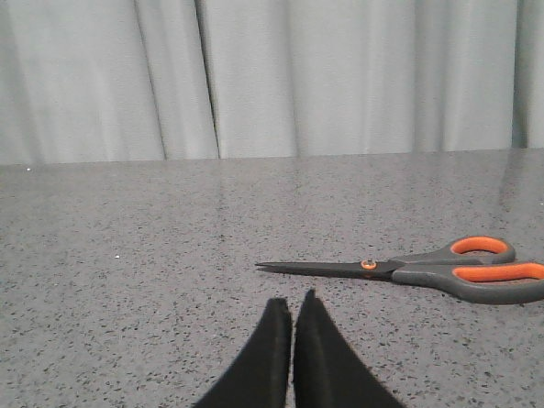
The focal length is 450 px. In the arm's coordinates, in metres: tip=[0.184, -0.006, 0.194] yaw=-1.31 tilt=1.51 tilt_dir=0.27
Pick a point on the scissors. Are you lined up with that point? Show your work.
Scissors: pixel (432, 272)
Going straight down, the gripper lands: below the picture
Error right in the picture ≈ 0.094 m
Error up in the picture ≈ 0.165 m
Picture right, in the arm's axes = (cos(yaw), sin(yaw)) = (cos(-1.31), sin(-1.31)) = (0.258, -0.966)
Picture up, in the arm's axes = (-sin(yaw), cos(yaw)) = (0.966, 0.258)
Move = error right · picture right + error up · picture up = 0.094 · (0.258, -0.966) + 0.165 · (0.966, 0.258) = (0.184, -0.048) m
Goal = tip + move = (0.184, -0.006) + (0.184, -0.048) = (0.368, -0.054) m
Length of the move = √(0.184² + (-0.048)²) = 0.190 m
Lined up (within 0.02 m)? 0.190 ≥ 0.02, so no
